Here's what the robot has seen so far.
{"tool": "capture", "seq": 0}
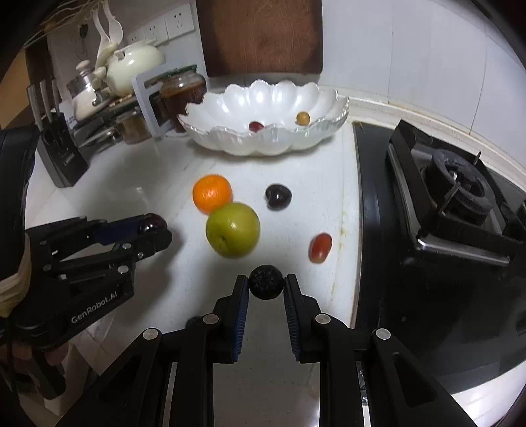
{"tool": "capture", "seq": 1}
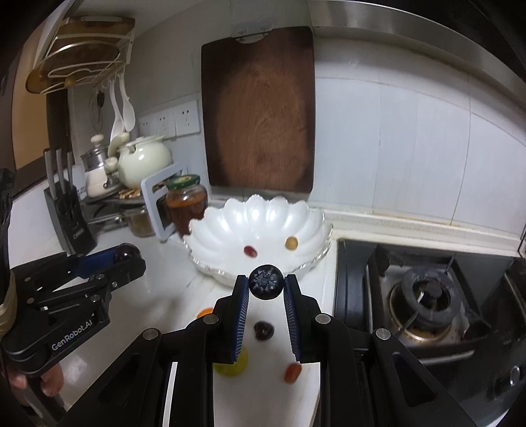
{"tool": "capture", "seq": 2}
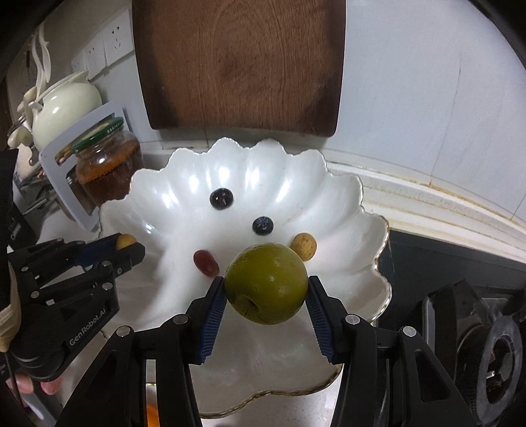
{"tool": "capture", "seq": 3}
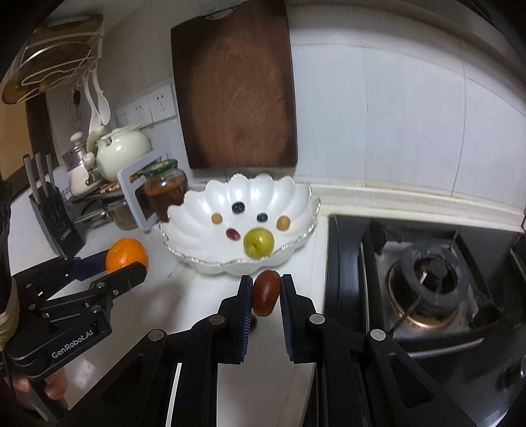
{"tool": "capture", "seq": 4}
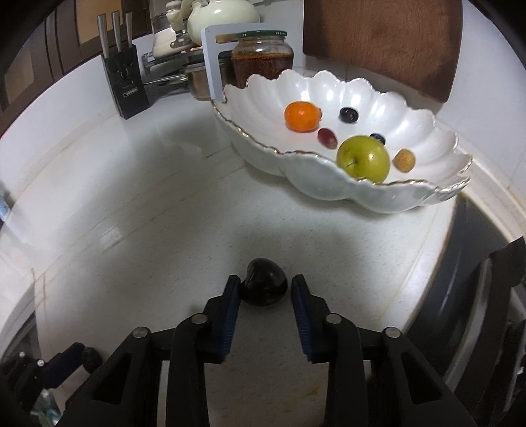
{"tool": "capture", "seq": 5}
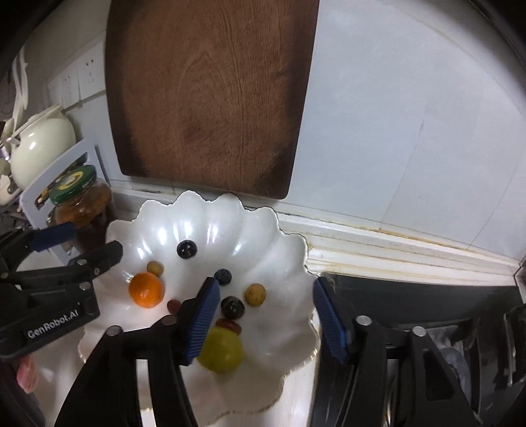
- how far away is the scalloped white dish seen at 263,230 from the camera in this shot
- Roughly 27.1 centimeters.
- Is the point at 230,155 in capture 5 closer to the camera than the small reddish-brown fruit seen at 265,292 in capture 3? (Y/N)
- N.
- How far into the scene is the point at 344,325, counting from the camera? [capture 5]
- Roughly 7.3 centimeters.
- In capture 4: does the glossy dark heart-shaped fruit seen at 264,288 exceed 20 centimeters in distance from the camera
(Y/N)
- N.
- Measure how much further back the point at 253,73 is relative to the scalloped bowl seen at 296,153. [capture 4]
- Roughly 14.9 centimeters.
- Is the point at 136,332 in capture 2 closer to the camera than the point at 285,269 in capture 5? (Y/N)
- Y.
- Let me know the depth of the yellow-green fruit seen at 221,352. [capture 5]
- Roughly 15.4 centimeters.
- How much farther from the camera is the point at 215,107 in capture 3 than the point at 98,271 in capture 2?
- 27.5 centimeters.
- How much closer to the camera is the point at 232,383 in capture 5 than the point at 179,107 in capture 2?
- 7.0 centimeters.
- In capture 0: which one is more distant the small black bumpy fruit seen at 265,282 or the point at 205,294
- The point at 205,294.
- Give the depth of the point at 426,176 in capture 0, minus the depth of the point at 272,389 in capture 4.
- 12.0 centimeters.
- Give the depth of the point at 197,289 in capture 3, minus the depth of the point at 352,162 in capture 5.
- 6.7 centimeters.
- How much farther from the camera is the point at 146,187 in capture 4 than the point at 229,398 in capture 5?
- 7.5 centimeters.
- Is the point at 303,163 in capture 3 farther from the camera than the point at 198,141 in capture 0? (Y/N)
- Y.
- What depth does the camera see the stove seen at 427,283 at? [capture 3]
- Roughly 19.7 centimeters.
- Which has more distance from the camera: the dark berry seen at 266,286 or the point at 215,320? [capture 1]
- The dark berry seen at 266,286.
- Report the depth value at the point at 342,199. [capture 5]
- Roughly 27.0 centimeters.
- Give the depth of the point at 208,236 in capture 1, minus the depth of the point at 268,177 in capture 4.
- 23.5 centimeters.
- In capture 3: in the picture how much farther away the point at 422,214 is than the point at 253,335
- Roughly 15.7 centimeters.
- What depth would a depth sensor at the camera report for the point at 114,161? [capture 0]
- Roughly 37.9 centimeters.
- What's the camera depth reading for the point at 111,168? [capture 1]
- Roughly 35.3 centimeters.
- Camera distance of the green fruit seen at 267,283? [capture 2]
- Roughly 9.7 centimeters.
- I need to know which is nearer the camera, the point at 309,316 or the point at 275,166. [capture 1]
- The point at 309,316.
